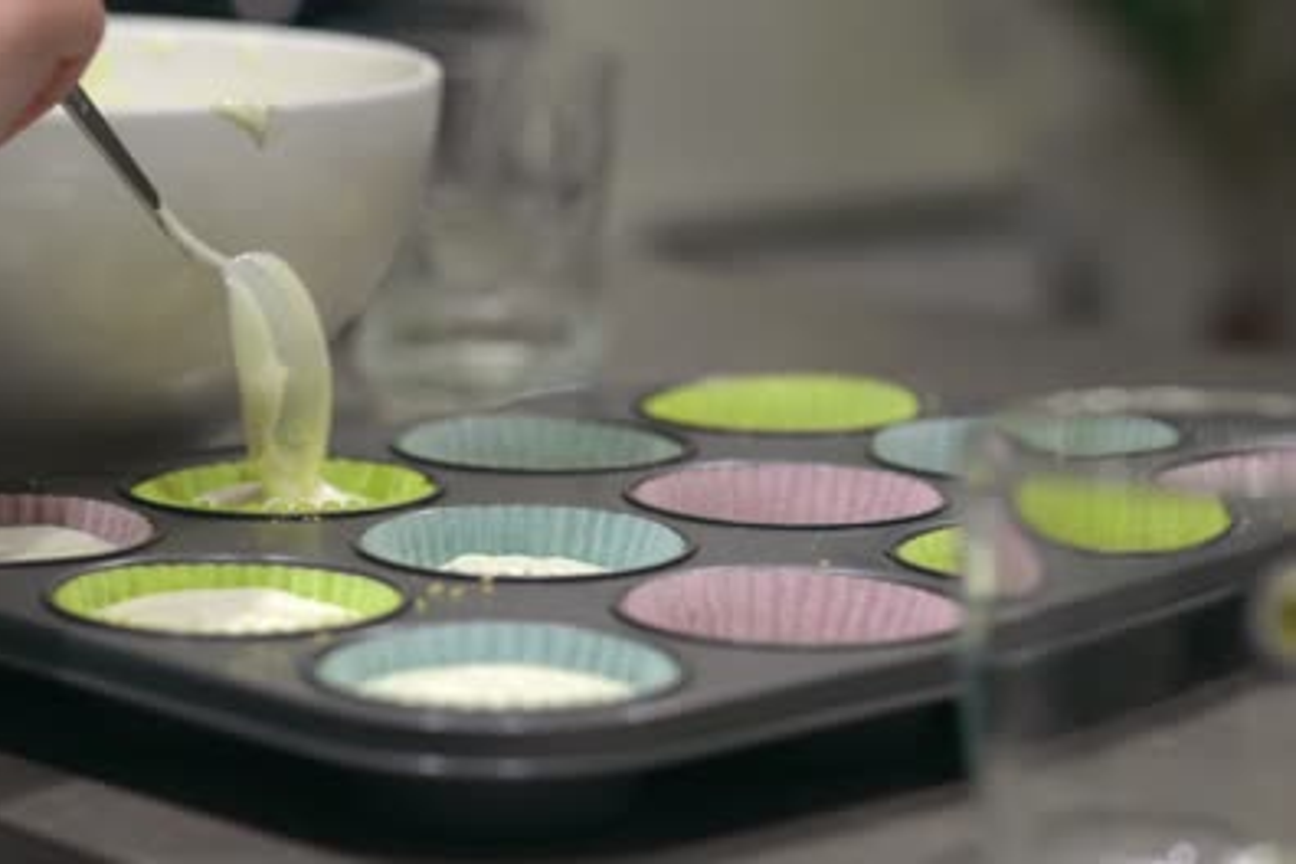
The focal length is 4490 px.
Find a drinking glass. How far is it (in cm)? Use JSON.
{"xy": [499, 234], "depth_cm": 129.4}
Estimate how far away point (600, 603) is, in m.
0.902
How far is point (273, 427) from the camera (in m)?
0.993
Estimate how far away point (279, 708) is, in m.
0.842
